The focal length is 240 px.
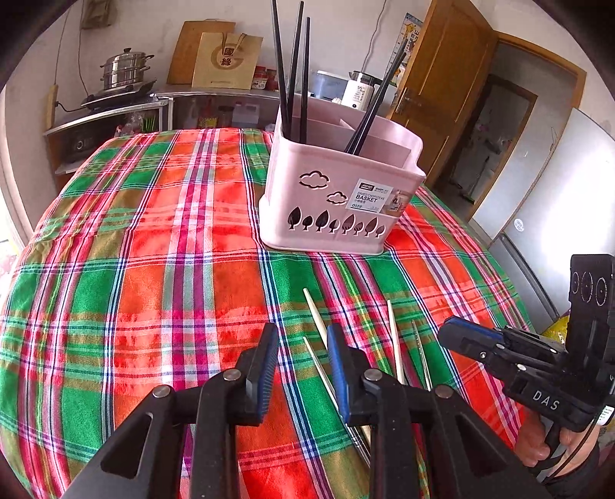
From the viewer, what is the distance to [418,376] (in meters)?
0.18

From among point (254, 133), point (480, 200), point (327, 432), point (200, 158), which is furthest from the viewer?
point (480, 200)

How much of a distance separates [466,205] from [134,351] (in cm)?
383.5

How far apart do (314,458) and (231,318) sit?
12.0 cm

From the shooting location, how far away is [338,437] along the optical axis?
0.427ft

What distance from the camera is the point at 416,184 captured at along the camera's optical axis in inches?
7.94

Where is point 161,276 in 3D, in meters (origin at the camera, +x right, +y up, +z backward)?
(-0.121, -0.007, -0.173)

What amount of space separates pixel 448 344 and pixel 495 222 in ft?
9.56

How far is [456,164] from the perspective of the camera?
2.62 metres

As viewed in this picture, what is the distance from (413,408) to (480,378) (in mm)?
215

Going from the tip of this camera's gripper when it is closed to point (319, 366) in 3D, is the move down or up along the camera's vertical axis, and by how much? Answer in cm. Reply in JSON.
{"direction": "down", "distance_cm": 3.7}

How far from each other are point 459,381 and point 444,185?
3506 mm

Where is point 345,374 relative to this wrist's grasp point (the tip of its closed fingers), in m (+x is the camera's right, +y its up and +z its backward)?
(0.015, -0.003, 0.052)

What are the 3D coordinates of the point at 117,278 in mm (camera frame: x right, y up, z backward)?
(-163, -8, -159)

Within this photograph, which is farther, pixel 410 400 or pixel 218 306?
pixel 218 306

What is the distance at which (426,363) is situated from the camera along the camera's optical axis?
0.610 feet

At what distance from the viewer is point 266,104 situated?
1174 mm

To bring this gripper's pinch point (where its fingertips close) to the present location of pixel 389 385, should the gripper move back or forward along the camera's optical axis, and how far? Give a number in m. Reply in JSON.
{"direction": "back", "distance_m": 0.060}

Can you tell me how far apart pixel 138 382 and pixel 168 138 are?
0.44 m

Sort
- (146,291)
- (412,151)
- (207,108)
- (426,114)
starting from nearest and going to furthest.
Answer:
(146,291) < (412,151) < (207,108) < (426,114)

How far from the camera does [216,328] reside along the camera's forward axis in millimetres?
163

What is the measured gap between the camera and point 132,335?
136mm

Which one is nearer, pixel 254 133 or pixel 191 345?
pixel 191 345

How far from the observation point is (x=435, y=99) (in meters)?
1.03

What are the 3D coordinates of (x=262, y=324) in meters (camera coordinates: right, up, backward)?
(-0.032, -0.043, -0.176)

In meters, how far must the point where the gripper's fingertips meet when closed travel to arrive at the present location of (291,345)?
0.05
